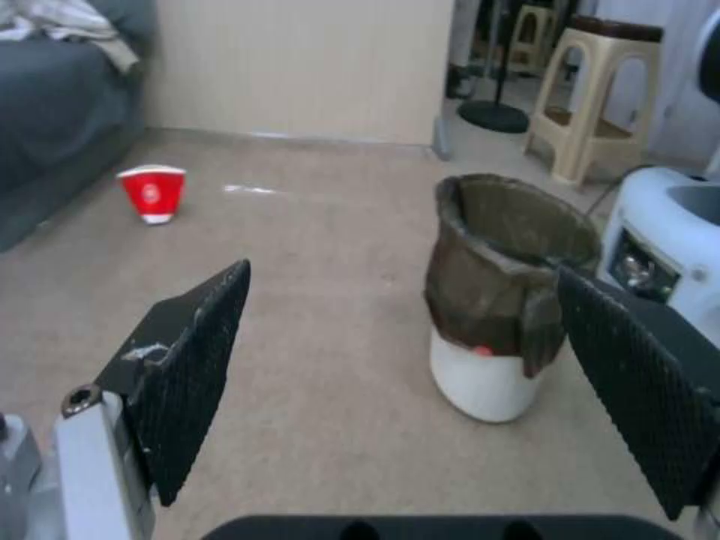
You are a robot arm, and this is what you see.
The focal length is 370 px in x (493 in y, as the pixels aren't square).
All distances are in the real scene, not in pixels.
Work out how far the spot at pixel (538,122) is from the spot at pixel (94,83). It comes to 5.4 ft.
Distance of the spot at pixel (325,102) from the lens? Somewhere near 5.0 ft.
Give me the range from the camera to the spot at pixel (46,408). Somewhere near 1.8 ft.
